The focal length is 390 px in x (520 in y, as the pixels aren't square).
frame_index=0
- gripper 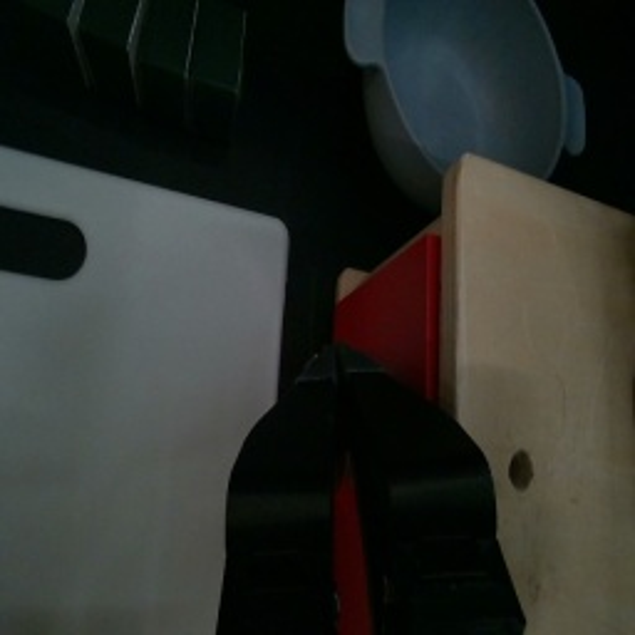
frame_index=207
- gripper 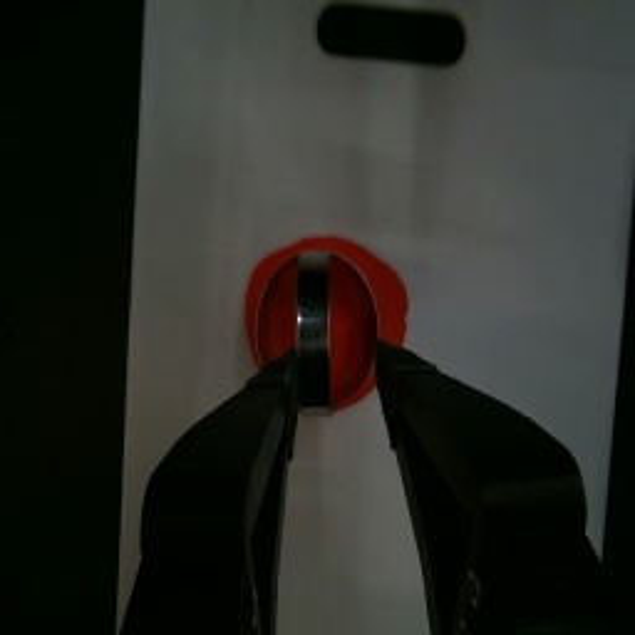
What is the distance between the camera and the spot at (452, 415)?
Roughly 8.9 centimetres from the viewpoint.
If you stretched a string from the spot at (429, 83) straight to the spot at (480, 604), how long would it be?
That's roughly 22.5 centimetres.
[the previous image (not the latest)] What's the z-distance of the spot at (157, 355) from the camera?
Roughly 20.2 centimetres.
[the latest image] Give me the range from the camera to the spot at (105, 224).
It's about 23.9 centimetres away.
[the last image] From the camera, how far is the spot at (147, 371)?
I'd estimate 23.8 centimetres.
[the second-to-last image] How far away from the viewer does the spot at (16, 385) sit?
Around 18.0 centimetres.
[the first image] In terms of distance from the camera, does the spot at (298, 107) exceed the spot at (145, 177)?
Yep
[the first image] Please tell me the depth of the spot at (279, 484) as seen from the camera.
About 7.2 centimetres.
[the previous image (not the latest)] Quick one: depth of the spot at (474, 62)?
Around 27.6 centimetres.
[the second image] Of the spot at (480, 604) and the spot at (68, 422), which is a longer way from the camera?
the spot at (68, 422)
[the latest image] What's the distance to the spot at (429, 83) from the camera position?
That's 23.7 centimetres.
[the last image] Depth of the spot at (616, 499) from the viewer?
I'd estimate 22.8 centimetres.
